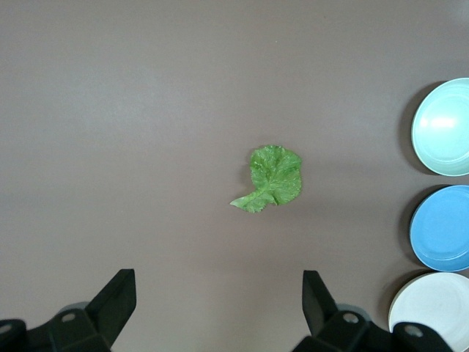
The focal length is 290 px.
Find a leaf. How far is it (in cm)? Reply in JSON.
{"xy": [275, 166], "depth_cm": 59.3}
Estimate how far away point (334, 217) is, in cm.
62.5
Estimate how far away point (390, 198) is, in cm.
62.2
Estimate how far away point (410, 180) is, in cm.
61.7
